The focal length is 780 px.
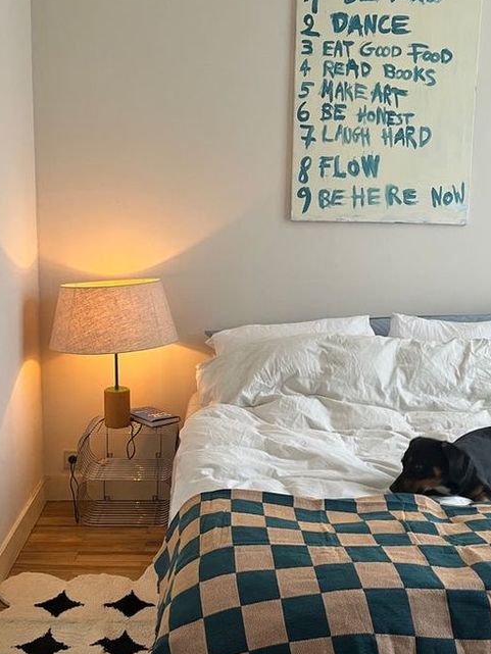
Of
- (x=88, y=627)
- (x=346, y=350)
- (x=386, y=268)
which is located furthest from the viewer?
(x=386, y=268)

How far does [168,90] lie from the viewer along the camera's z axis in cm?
319

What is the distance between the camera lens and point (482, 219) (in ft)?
11.0

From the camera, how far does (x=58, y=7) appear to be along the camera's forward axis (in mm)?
3112

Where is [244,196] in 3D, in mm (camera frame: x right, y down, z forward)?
(-6, -546, 3278)

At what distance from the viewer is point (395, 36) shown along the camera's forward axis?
321 cm

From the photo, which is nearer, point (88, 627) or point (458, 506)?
point (458, 506)

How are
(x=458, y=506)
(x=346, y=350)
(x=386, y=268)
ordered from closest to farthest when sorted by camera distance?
(x=458, y=506)
(x=346, y=350)
(x=386, y=268)

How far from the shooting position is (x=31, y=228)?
10.3 ft

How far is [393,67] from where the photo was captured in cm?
323

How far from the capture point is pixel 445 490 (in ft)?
6.27

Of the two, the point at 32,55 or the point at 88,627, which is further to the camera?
the point at 32,55

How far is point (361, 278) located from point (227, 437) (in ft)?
4.17

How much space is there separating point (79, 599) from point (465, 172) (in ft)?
7.39

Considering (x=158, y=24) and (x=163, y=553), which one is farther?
(x=158, y=24)

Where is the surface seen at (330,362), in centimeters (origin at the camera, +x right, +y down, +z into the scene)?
(30, 13, 279)

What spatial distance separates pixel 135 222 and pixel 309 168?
758 millimetres

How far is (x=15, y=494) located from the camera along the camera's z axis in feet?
9.44

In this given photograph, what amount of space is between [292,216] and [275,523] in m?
1.83

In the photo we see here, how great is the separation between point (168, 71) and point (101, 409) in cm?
145

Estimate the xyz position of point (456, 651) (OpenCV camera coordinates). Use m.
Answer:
(0.36, 0.56, 1.38)

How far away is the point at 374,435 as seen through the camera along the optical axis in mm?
2455

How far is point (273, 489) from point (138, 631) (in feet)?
2.33
